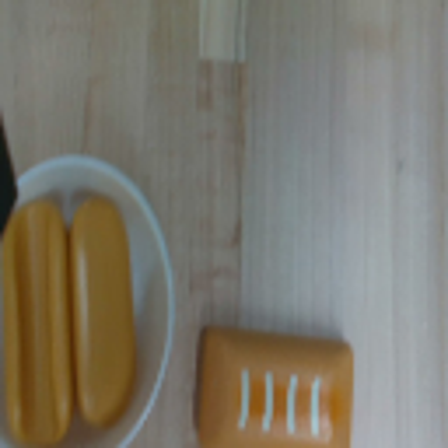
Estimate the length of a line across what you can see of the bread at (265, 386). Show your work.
Physical size ~ 9.5 cm
Edge pixels: (197, 386), (351, 386)
Size in the image = 351 - 197 = 154 px
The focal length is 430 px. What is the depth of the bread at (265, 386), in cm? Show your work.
Distance from the camera = focal length * physical size / size in the image = 430 * 9.5 / 154 = 26.5 cm
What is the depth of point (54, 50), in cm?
29.7
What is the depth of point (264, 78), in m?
0.295
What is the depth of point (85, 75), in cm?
29.5
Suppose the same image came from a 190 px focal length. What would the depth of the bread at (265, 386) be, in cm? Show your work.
Distance from the camera = focal length * physical size / size in the image = 190 * 9.5 / 154 = 11.7 cm
